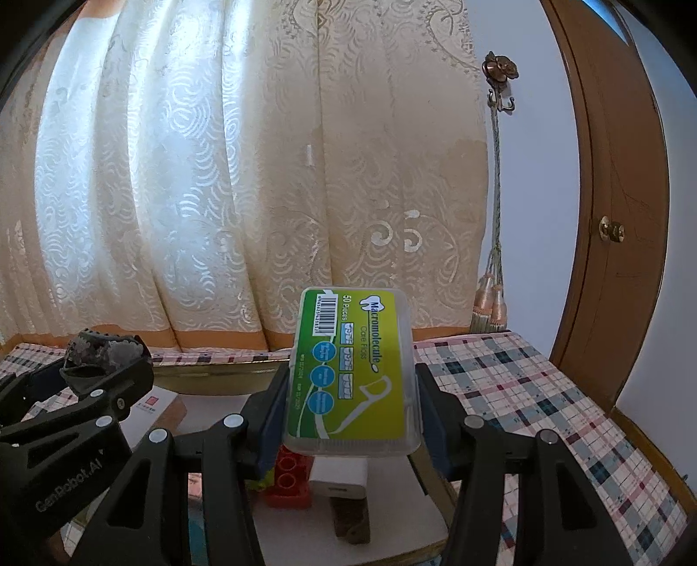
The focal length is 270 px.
| the green floss pick box vs the plaid cloth at (x=502, y=380) closest | The green floss pick box. |
| spatial distance the green floss pick box at (x=352, y=388) to the plaid cloth at (x=502, y=380) | 27.0cm. |
| the green floss pick box grasp width | 4.9cm. |
